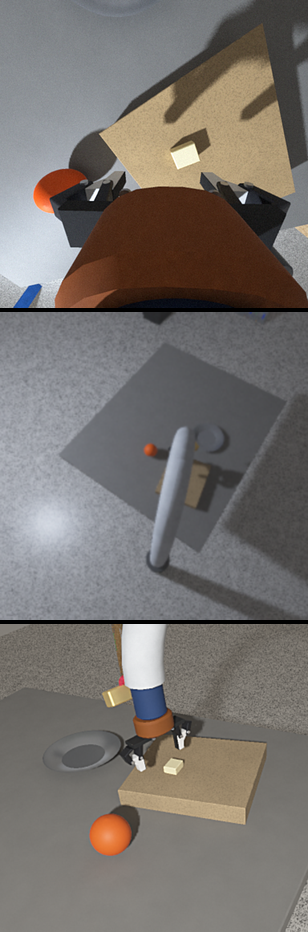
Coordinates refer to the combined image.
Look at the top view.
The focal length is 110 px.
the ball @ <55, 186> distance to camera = 12.4 cm
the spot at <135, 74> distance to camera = 12.7 cm
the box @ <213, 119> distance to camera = 11.5 cm
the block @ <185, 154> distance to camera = 11.6 cm
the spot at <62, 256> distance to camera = 24.6 cm
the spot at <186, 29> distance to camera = 11.3 cm
